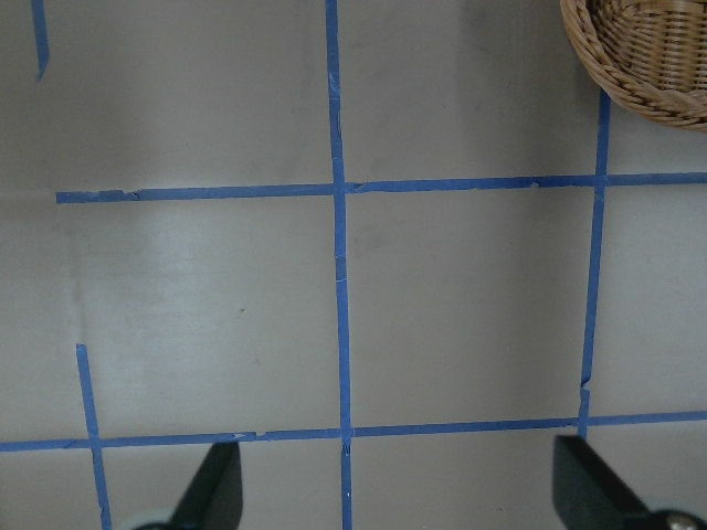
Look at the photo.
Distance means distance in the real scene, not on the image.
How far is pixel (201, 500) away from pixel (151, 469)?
45.4 cm
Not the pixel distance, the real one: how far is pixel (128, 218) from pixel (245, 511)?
31.4 cm
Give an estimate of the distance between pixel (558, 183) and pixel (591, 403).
22.4 cm
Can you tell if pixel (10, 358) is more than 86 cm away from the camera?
No
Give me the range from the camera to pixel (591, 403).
50.9 cm
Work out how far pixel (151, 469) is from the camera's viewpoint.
50.5 cm
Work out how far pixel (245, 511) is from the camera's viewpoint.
51.8 cm
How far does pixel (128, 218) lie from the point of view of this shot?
45.5 cm
